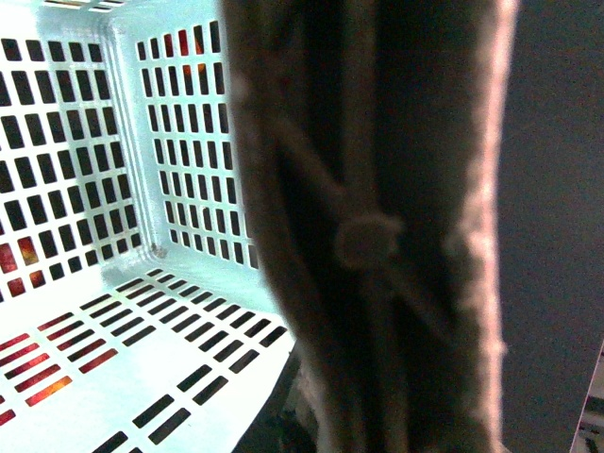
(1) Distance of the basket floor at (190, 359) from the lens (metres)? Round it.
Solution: Looks like 0.24 m.
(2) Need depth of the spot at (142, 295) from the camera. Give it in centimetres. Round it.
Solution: The spot at (142, 295) sits about 30 cm away.
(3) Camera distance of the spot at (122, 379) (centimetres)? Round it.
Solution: It's roughly 23 cm from the lens.
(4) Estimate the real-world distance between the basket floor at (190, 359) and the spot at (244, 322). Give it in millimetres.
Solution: ~45 mm
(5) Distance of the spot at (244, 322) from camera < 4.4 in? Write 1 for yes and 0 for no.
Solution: 0
